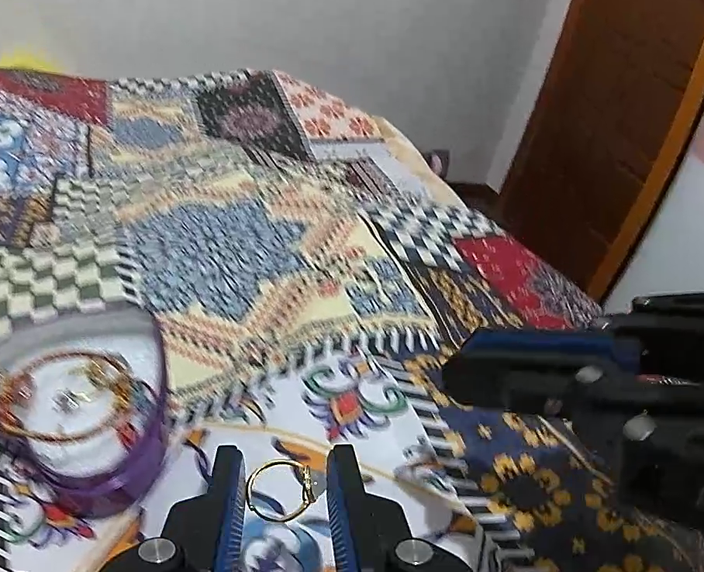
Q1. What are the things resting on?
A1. They are resting on a colorful patchwork-patterned cloth.

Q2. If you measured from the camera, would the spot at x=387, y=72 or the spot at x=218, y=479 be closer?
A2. the spot at x=218, y=479

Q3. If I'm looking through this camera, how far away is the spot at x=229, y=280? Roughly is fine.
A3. 292 millimetres

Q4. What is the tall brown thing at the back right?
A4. It is a wooden door.

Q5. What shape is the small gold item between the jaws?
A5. A thin round ring.

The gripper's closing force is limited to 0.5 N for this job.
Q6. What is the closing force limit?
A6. 0.5 N

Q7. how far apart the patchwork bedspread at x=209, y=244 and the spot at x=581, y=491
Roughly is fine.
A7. 261 millimetres

